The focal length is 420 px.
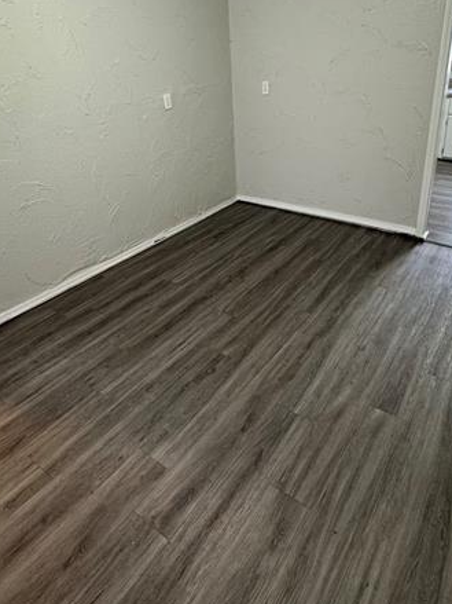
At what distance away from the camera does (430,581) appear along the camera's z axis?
1436 mm

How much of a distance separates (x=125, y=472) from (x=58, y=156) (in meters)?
1.88

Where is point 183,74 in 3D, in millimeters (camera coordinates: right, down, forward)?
(-346, -1846, 3125)

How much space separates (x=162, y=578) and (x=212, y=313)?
139cm

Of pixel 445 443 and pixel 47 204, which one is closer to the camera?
pixel 445 443

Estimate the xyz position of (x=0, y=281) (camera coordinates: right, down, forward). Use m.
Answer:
(-1.35, -0.16, 2.62)

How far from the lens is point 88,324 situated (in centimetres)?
266

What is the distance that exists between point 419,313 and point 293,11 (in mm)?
2494

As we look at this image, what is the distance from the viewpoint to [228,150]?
152 inches

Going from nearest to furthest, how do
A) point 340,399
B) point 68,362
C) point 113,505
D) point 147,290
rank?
1. point 113,505
2. point 340,399
3. point 68,362
4. point 147,290

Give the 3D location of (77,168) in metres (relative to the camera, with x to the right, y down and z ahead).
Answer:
(-0.98, -0.91, 2.73)

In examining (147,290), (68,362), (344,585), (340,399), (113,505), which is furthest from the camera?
(147,290)

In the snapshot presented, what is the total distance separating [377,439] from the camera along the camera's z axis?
6.11 feet

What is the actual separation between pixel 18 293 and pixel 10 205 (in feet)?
1.85

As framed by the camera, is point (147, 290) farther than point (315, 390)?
Yes

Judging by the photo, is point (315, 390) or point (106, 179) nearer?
point (315, 390)

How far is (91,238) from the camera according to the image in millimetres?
3022

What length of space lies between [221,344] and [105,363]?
2.06 feet

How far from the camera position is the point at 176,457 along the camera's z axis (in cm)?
188

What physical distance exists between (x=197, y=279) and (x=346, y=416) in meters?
1.43

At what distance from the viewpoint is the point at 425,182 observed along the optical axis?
118 inches

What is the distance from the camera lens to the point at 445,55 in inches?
98.3

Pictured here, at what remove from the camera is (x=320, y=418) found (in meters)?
1.96
